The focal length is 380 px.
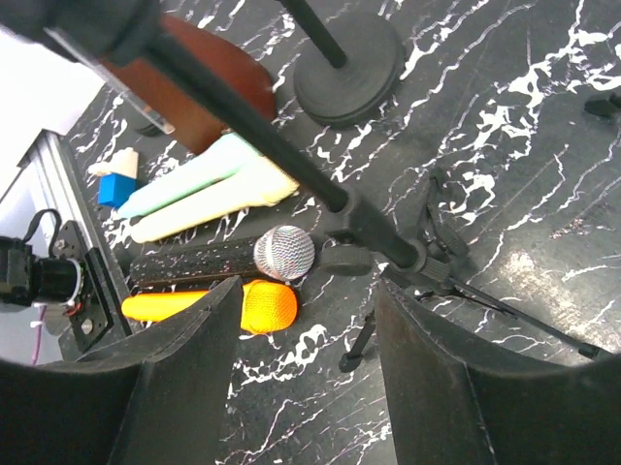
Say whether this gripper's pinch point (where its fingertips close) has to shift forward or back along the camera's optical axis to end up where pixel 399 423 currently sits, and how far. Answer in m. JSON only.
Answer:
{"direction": "back", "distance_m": 0.044}

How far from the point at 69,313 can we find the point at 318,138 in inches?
16.93

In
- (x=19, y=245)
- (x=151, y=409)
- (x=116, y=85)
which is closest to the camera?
(x=151, y=409)

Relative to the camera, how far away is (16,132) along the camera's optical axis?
0.643 metres

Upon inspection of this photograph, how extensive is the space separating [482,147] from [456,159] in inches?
0.85

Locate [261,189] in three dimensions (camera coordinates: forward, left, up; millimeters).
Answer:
(357, 46, 44)

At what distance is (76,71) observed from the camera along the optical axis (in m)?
0.619

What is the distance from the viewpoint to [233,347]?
130 mm

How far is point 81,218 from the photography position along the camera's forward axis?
0.575 m

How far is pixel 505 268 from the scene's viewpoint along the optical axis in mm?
284

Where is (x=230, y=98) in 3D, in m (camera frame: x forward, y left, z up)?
(0.109, 0.023, 0.040)

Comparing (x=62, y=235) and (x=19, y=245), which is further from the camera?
(x=62, y=235)

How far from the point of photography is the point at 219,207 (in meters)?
0.394

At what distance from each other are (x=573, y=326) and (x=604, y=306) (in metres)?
0.023

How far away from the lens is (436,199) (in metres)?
0.316

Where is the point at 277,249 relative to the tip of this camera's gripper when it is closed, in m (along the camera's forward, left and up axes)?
(0.179, 0.027, 0.008)

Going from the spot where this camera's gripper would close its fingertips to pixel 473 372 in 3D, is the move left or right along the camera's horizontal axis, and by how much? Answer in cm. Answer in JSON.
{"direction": "right", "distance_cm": 2.7}

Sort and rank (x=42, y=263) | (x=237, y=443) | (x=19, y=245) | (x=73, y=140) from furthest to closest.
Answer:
(x=73, y=140) > (x=42, y=263) > (x=19, y=245) > (x=237, y=443)

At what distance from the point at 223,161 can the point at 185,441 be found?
1.098ft

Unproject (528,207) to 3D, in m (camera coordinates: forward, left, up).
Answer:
(0.284, -0.163, 0.021)

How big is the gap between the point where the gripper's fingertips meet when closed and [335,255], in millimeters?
21

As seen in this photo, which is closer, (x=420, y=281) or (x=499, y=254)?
(x=420, y=281)

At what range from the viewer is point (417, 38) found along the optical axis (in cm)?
35.1

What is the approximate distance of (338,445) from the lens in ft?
1.060

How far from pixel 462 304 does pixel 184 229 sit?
0.305 meters

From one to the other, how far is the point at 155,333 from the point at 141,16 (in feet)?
0.233

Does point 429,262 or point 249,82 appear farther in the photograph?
point 249,82
